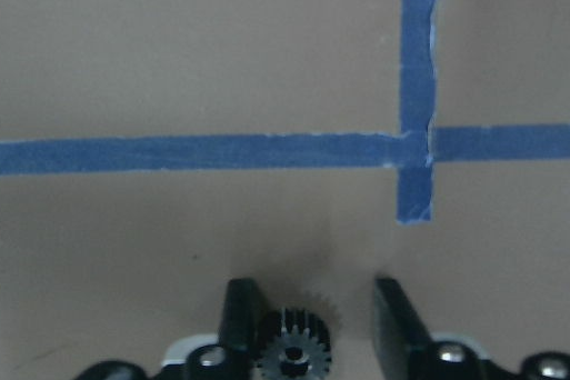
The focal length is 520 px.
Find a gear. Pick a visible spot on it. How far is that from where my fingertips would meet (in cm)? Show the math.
Where the fingertips would meet: pixel (310, 310), depth ≈ 16.0 cm
Gear: pixel (293, 337), depth ≈ 14.4 cm
Ahead = object depth - fingertip depth = 14.4 - 16.0 = -1.6 cm
Right of the fingertips ≈ -0.6 cm
Down from the fingertips ≈ 0.2 cm
Distance = √(ahead² + right² + down²) = √((-1.6)² + (-0.6)² + 0.2²) = 1.7 cm
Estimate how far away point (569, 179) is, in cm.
14.4
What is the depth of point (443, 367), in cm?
10.7
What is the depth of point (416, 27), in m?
0.137
